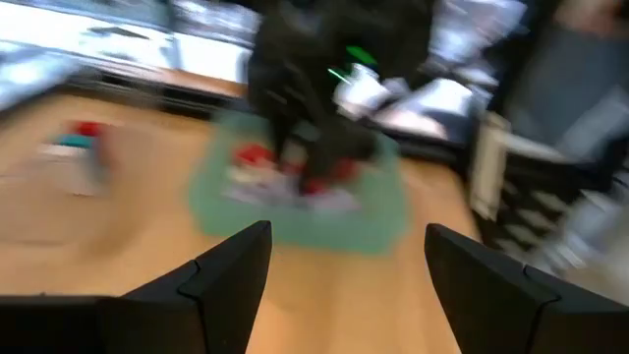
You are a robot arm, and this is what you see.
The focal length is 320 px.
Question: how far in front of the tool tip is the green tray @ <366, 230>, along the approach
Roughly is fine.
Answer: 22 cm.

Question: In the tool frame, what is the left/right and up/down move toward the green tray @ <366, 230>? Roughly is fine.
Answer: Right by 4 cm, down by 12 cm.

